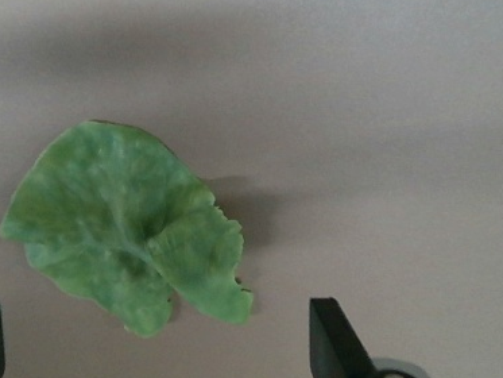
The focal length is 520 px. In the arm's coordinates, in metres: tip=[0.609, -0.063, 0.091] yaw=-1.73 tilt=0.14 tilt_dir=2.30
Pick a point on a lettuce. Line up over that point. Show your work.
Lettuce: pixel (128, 227)
Spot straight below the gripper: (183, 200)
Gap right in the image ≈ -0.027 m
Gap up in the image ≈ -0.013 m
Image right, in the arm's axes = (cos(yaw), sin(yaw)) = (cos(-1.73), sin(-1.73)) = (-0.159, -0.987)
Image up, in the arm's axes = (-sin(yaw), cos(yaw)) = (0.987, -0.159)
Move = gap right × image right + gap up × image up = -0.027 × (-0.159, -0.987) + (-0.013) × (0.987, -0.159) = (-0.009, 0.029) m
Goal = tip + move = (0.609, -0.063) + (-0.009, 0.029) = (0.600, -0.034) m
Distance to move = √((-0.009)² + 0.029²) = 0.030 m
Lined up to begin with (within 0.02 m)? 0.030 ≥ 0.02, so no
